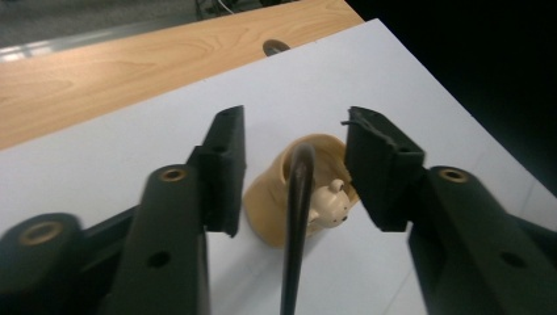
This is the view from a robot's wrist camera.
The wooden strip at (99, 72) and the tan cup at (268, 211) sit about 232 millimetres from each other.
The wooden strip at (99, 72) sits 293 millimetres from the camera.
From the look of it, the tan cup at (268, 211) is 222 millimetres from the camera.
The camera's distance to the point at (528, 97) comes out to 773 millimetres.
